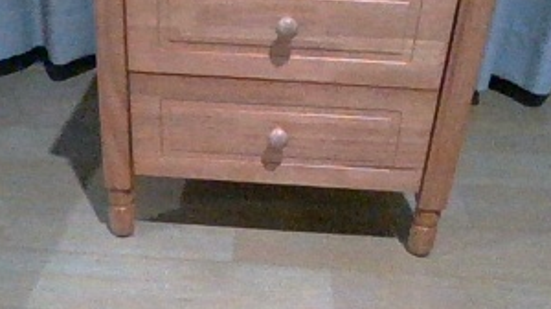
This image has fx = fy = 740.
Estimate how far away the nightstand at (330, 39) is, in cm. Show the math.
Real size ≈ 42.6 cm
Edge pixels: (98, 29), (483, 47)
Apparent size = sqrt((483 - 98)^2 + (47 - 29)^2) = 385 px
Depth = focal length * real size / apparent size = 740 * 42.6 / 385 = 81.9 cm
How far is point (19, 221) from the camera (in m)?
1.054
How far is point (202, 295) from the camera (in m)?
0.917
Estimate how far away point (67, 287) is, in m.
0.926
